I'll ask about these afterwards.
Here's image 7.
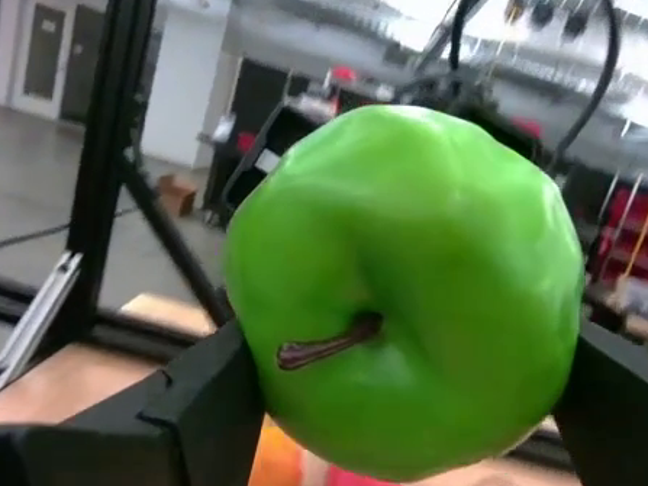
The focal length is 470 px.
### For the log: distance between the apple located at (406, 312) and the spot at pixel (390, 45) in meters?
4.30m

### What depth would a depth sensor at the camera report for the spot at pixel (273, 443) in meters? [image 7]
0.38m

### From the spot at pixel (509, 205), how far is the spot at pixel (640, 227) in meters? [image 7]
5.04m

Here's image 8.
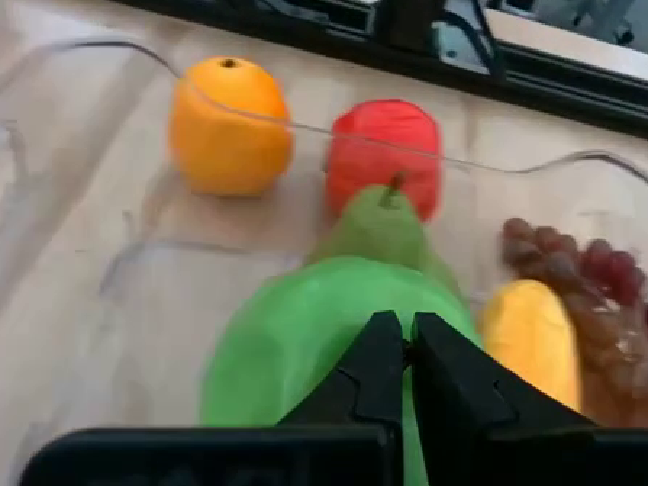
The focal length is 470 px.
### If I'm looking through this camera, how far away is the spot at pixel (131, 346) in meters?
0.22m

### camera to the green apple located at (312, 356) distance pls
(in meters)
0.11m

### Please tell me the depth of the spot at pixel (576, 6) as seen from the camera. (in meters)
2.47m

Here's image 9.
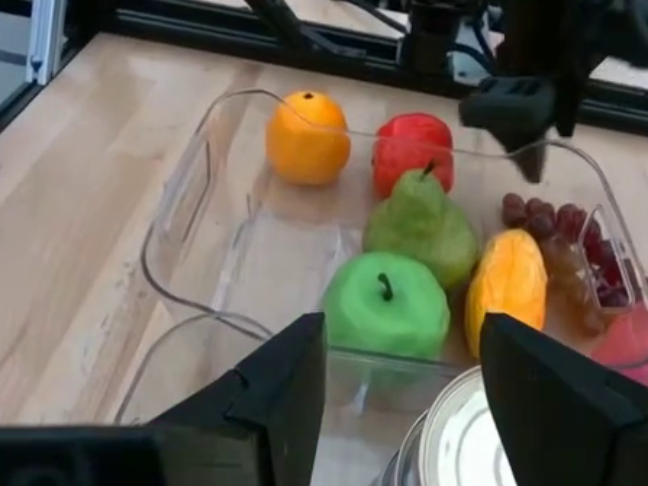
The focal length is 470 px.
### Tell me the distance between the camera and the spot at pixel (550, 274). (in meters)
0.34m

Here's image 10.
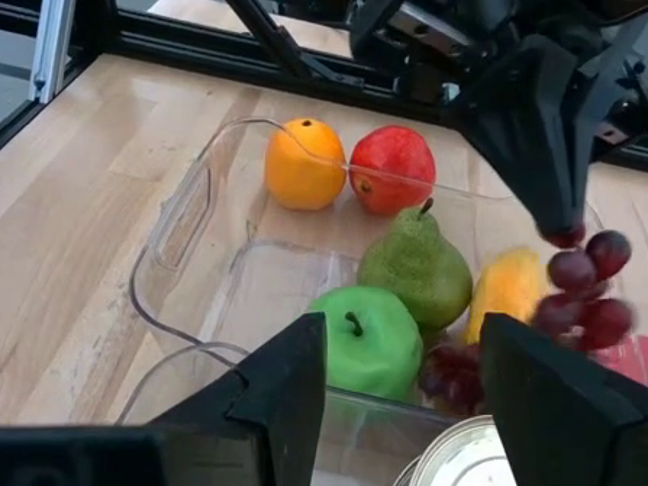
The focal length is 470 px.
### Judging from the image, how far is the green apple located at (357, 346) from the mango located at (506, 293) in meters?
0.12m

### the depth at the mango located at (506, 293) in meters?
0.30m

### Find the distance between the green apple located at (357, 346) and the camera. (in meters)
0.25m

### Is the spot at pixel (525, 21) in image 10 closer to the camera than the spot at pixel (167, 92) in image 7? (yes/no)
Yes

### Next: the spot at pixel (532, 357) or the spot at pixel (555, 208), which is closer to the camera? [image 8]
The spot at pixel (532, 357)

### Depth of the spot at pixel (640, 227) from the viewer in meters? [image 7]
4.18m

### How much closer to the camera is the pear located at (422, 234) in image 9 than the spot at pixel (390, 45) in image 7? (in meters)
3.70m

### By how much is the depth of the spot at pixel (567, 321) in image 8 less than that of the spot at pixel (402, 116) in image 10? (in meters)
0.32m

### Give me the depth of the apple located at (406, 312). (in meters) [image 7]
0.08m

